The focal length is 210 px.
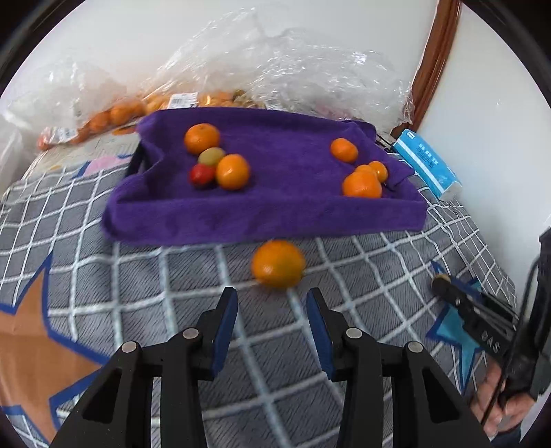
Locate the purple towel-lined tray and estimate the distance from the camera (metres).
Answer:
(268, 213), 0.150 metres

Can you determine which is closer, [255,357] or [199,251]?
[255,357]

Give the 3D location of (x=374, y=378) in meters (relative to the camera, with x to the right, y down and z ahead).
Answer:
(0.031, 0.042, 0.048)

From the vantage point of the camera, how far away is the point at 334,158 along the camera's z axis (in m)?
0.273

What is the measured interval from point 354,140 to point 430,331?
11.84 inches

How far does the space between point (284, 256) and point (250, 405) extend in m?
0.093

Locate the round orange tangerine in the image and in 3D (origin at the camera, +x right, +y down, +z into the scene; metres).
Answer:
(278, 264), at (0.004, 0.015, 0.128)

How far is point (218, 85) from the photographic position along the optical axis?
28.9cm

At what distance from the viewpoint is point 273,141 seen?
271mm

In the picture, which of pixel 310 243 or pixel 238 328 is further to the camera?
pixel 310 243

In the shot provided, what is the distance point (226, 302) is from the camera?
3.73 inches

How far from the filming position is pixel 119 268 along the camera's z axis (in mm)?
125

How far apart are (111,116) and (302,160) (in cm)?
33.3

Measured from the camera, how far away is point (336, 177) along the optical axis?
24.4cm

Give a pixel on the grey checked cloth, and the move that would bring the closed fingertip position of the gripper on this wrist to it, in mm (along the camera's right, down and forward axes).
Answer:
(154, 275), offset (-80, -10, -2)

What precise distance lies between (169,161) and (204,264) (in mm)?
130

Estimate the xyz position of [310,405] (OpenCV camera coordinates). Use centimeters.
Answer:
(2.2, 9.7, 9.4)

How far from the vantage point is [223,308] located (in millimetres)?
90

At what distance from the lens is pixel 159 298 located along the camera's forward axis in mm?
119
